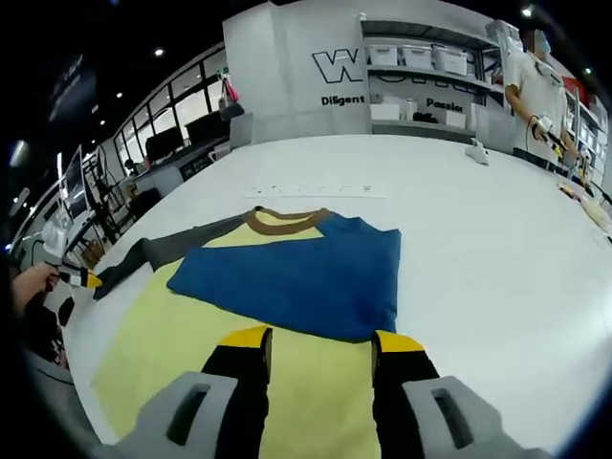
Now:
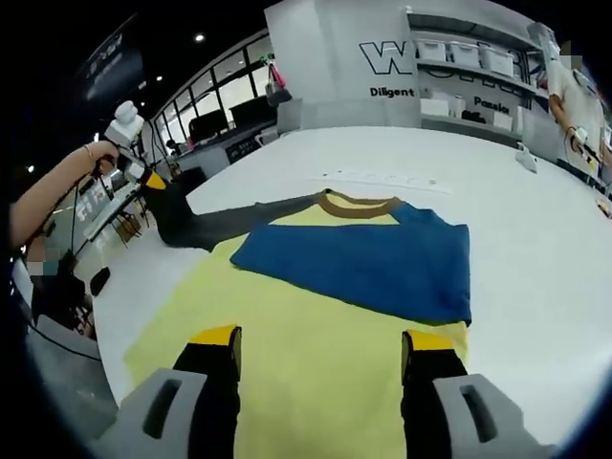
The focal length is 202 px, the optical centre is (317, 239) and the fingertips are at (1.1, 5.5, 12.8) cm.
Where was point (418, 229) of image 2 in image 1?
[344, 240]
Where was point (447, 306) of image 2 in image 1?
[368, 321]
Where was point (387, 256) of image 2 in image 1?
[308, 273]
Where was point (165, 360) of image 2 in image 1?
[125, 386]
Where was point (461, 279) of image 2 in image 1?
[386, 291]
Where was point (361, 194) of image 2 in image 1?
[291, 209]
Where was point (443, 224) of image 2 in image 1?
[372, 231]
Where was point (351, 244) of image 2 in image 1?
[274, 262]
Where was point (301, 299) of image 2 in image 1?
[227, 322]
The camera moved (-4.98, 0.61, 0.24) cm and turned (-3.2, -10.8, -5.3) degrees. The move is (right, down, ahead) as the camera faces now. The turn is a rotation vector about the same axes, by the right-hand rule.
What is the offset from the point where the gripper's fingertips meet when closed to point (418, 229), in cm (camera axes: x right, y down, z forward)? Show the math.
In image 1: (344, 240)
Lens distortion: too large to triangulate
Depth ≈ 23.7 cm
Right of the camera ≈ 13.0 cm
Down from the camera ≈ -1.4 cm
From the fingertips = (right, down, depth) - fingertips = (13.0, -1.4, 23.7) - (1.1, 5.5, 12.8) = (11.9, -6.9, 10.9) cm
If I closed now, would that point be between the fingertips? no
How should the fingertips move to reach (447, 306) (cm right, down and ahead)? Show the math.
In image 1: (368, 321)
Lens distortion: too large to triangulate
Depth ≈ 15.0 cm
Right of the camera ≈ 11.8 cm
Down from the camera ≈ 6.1 cm
From the fingertips = (right, down, depth) - fingertips = (11.8, 6.1, 15.0) - (1.1, 5.5, 12.8) = (10.7, 0.6, 2.2) cm
If I closed now, would that point be between the fingertips? no
